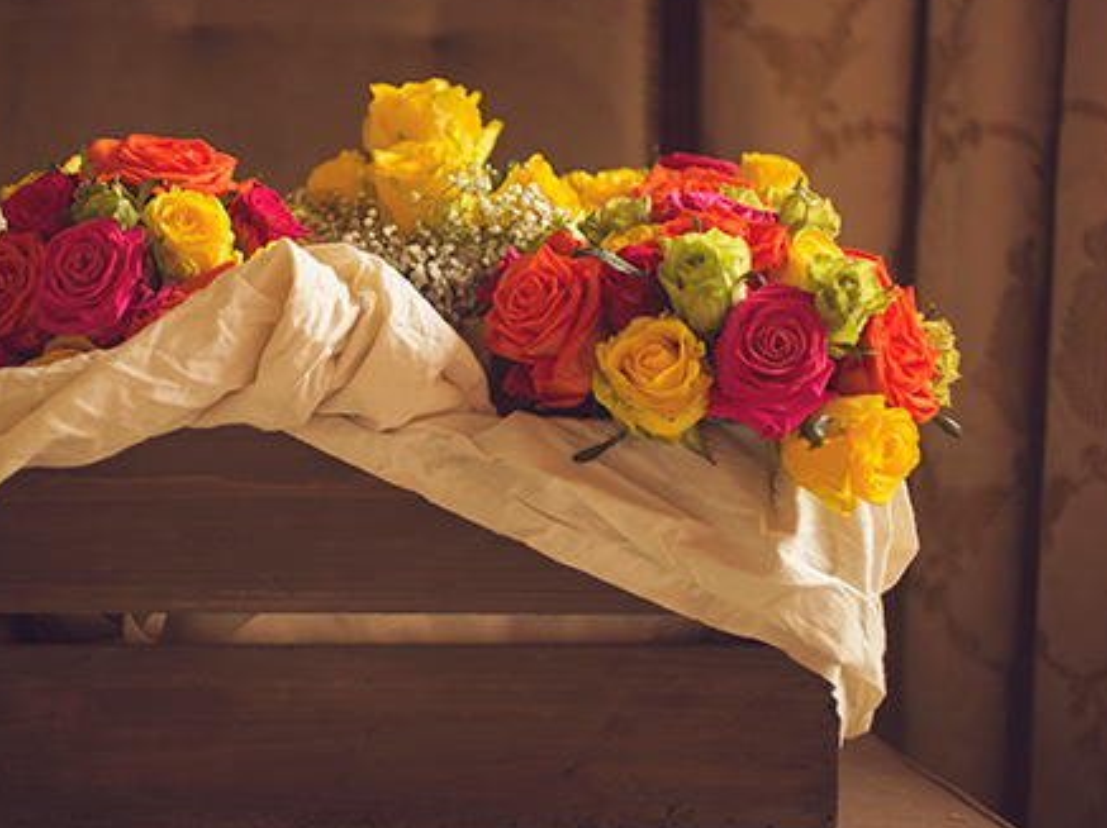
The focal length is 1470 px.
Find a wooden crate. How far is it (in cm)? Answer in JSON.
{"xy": [315, 702], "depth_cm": 61.6}
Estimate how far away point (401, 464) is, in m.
0.605
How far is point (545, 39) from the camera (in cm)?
100.9
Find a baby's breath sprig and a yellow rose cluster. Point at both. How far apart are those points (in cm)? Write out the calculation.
Baby's breath sprig: pixel (444, 236), depth ≈ 70.3 cm
Yellow rose cluster: pixel (449, 163), depth ≈ 71.2 cm
Gap across the image ≈ 3.6 cm
Depth gap = 71.2 − 70.3 = 0.9 cm
Straight-line distance = √(gap across the image² + depth gap²) = √(3.6² + 0.9²) = 3.7 cm
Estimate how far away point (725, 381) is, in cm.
58.4
